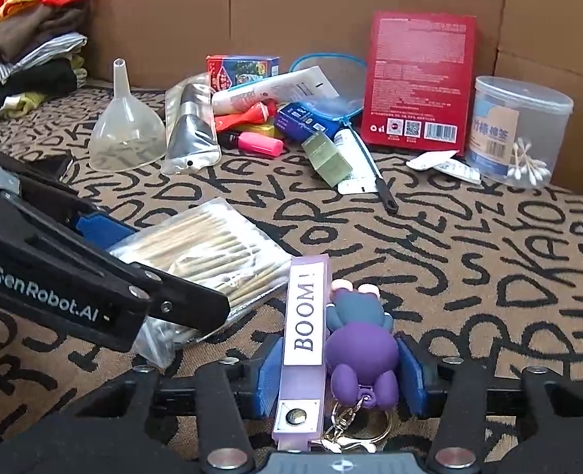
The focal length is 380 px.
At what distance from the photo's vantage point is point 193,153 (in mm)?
332

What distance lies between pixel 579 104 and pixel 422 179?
19.0cm

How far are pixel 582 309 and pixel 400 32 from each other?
11.26 inches

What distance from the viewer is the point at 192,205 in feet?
0.93

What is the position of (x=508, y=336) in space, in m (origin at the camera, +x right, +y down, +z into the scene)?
(0.106, 0.049, 0.166)

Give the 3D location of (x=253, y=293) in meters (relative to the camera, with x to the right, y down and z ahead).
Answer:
(-0.019, 0.027, 0.185)

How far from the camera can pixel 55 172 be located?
0.32 metres

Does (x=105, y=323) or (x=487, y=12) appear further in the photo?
(x=487, y=12)

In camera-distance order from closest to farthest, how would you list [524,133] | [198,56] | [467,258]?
[467,258] < [524,133] < [198,56]

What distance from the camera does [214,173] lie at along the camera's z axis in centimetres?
32.6

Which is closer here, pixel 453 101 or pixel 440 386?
pixel 440 386

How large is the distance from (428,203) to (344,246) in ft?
0.28

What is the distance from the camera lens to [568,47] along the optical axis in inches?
10.52

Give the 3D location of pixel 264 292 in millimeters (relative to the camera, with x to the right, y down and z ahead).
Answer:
(-14, 27, 190)

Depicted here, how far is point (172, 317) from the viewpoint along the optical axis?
144 millimetres

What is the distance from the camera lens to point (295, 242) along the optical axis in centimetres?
23.9

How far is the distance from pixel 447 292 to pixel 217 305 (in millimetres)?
120

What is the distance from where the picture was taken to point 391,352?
0.12 meters

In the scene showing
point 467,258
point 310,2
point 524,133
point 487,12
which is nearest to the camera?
point 467,258

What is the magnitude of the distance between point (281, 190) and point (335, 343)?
19.0 centimetres

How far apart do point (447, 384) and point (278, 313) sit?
0.348 feet

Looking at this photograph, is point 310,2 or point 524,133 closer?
point 524,133

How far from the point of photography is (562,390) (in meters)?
0.07
